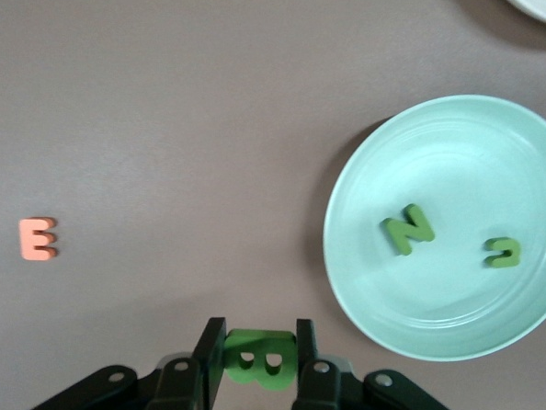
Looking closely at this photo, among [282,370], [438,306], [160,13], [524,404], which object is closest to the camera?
[282,370]

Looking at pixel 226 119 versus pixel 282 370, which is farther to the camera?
pixel 226 119

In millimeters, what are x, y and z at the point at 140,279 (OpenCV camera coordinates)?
(-105, 59, 282)

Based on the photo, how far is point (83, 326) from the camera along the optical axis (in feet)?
0.94

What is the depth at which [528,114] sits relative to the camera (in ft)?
0.80

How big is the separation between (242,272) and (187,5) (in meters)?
0.20

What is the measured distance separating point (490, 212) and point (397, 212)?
75mm

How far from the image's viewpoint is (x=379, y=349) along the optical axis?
0.29m

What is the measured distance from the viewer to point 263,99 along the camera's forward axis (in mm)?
265

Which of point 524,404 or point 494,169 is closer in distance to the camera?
point 494,169

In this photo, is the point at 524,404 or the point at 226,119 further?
the point at 524,404

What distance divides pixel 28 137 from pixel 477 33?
339 mm

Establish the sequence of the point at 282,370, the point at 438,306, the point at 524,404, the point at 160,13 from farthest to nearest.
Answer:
the point at 524,404 → the point at 438,306 → the point at 160,13 → the point at 282,370

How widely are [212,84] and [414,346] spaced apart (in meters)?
0.25

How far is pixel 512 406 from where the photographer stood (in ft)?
1.00

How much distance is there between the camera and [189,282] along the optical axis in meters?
0.28

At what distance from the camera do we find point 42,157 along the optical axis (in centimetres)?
26.7

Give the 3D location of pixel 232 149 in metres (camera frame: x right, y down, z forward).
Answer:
(-0.031, -0.041, 0.269)

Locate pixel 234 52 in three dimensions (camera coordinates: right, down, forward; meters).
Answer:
(-0.027, -0.110, 0.260)

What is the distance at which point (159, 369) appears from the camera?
0.12 m

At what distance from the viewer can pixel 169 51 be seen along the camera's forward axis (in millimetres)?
259

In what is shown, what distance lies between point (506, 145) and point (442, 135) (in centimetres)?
4.9

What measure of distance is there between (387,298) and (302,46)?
0.20m
